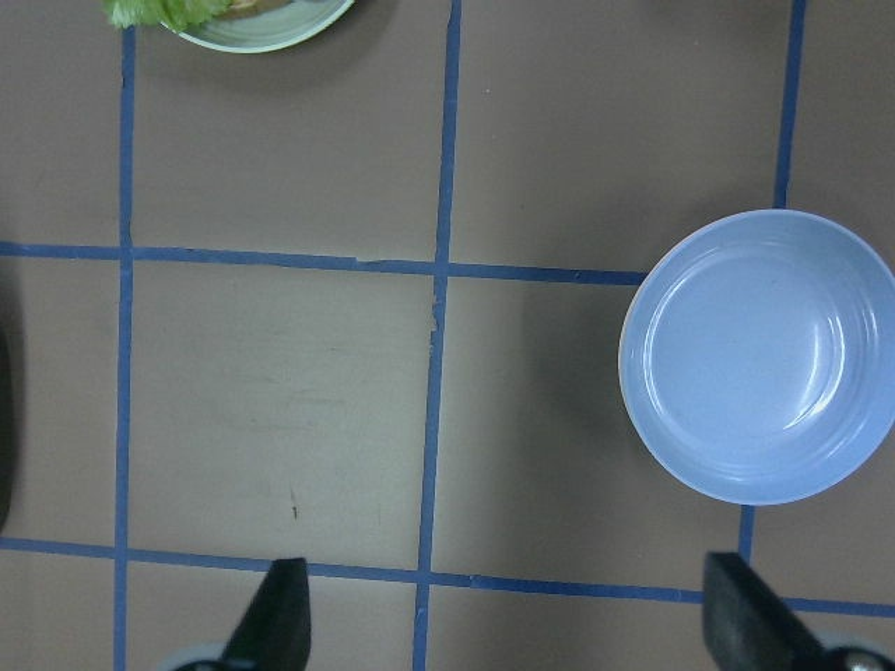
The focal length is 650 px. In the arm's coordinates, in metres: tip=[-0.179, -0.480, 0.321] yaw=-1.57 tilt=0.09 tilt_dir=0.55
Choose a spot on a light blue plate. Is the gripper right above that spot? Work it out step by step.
Light blue plate: pixel (757, 350)
Spot straight below the gripper: (492, 397)
Error right in the picture ≈ 0.194 m
Error up in the picture ≈ 0.033 m
Picture right, in the arm's axes = (cos(yaw), sin(yaw)) = (cos(-1.57), sin(-1.57)) = (0.001, -1.000)
Picture up, in the arm's axes = (-sin(yaw), cos(yaw)) = (1.000, 0.001)
Move = error right × picture right + error up × picture up = 0.194 × (0.001, -1.000) + 0.033 × (1.000, 0.001) = (0.033, -0.194) m
New position = tip + move = (-0.179, -0.480) + (0.033, -0.194) = (-0.146, -0.674) m
Distance to move = √(0.033² + (-0.194)²) = 0.197 m
Lined up (within 0.02 m)? 0.197 ≥ 0.02, so no
